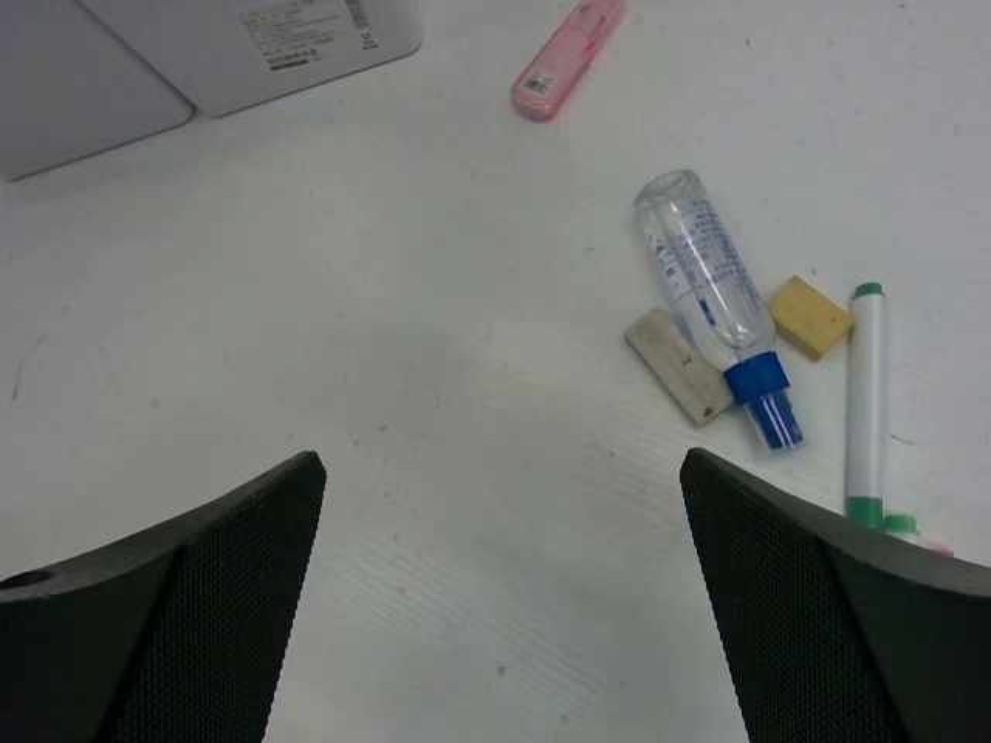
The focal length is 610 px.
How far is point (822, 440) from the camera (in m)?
0.257
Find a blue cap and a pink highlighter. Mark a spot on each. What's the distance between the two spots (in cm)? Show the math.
Blue cap: pixel (759, 383), depth: about 24.5 cm
Pink highlighter: pixel (548, 78), depth: about 31.3 cm
Offset across the image: about 17.7 cm
Depth offset = 31.3 - 24.5 = 6.8 cm
Distance = sqrt(offset across the image^2 + depth offset^2) = sqrt(17.7^2 + 6.8^2) = 19.0 cm
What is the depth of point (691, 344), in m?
0.269
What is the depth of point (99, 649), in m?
0.070
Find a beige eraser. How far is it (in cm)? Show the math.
Pixel: (697, 386)
Edges: (641, 317), (719, 413)
Apparent span = sqrt((719 - 641)^2 + (413 - 317)^2) = 124 px
Actual span: about 5.4 cm
Distance = focal length * actual span / apparent span = 610 * 5.4 / 124 = 26.6 cm
